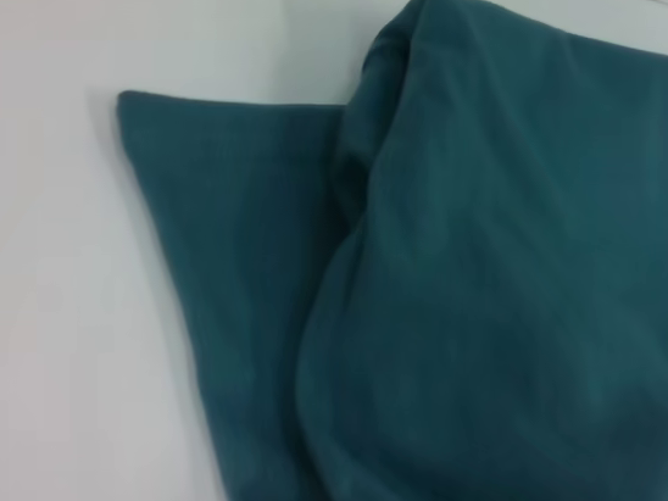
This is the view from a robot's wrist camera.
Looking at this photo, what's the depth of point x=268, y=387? 8.4in.
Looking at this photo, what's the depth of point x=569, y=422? 8.9in.
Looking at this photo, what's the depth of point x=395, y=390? 8.0in.
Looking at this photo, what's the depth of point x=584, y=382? 9.5in.
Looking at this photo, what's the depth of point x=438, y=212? 9.5in.
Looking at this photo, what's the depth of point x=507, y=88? 11.3in.
